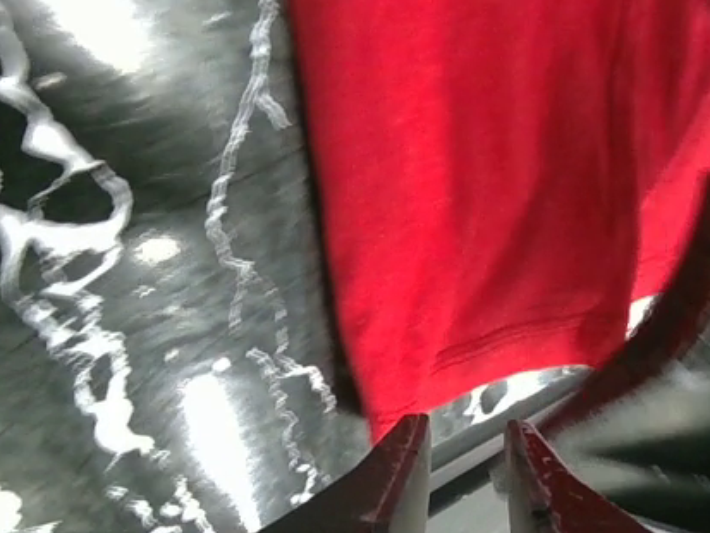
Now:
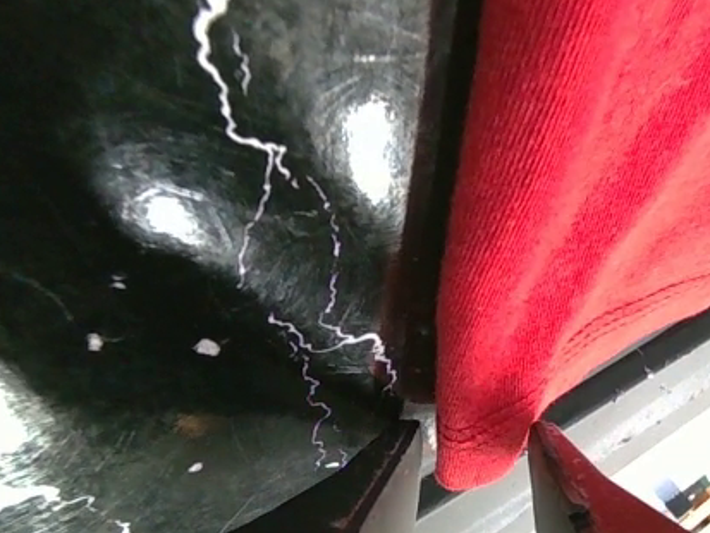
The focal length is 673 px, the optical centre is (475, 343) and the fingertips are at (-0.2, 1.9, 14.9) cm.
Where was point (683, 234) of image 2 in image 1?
[496, 287]
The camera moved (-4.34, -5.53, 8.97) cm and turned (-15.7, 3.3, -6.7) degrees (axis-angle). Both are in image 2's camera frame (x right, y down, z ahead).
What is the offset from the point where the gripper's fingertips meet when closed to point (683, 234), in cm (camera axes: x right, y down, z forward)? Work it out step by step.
In image 1: (496, 287)
Lens distortion: small
Without the rotation = (496, 287) rotated by (15.7, -3.3, 6.7) degrees = (475, 93)
Shift in x = 475 − 683 = -208 px
Pixels from centre = 475 − 475 = 0 px
Depth = (focal length × move right − pixels from centre × move ahead) / shift = (673 × (-4.34) − 0 × 8.97) / (-208) = (-2920.82 − 0) / (-208) = -2920.82 / (-208) = 14.0 cm
Right of the camera = (x − centre x) × depth / focal length = (683 − 475) × 14.0 / 673 = 4.3 cm
Down from the camera = (y − centre y) × depth / focal length = (234 − 343) × 14.0 / 673 = -2.3 cm
From the fingertips = (right, down, depth) − fingertips = (4.3, -2.3, 14.0) − (-0.2, 1.9, 14.9) = (4.5, -4.2, -0.9) cm
Between the fingers? no
